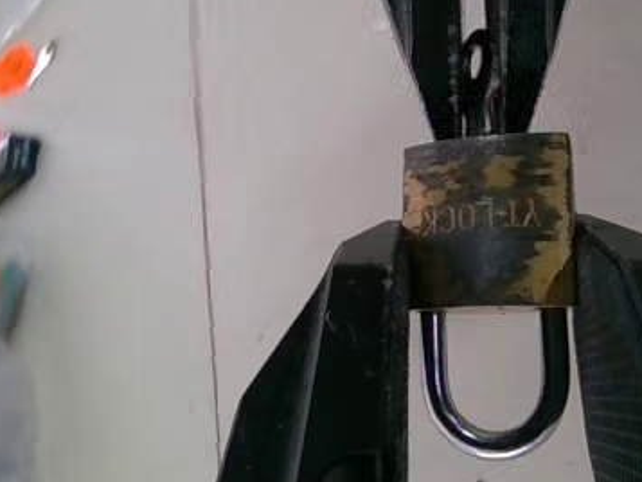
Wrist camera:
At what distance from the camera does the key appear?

Roughly 106 mm

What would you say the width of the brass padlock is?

Roughly 23 mm

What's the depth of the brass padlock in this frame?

Roughly 94 mm

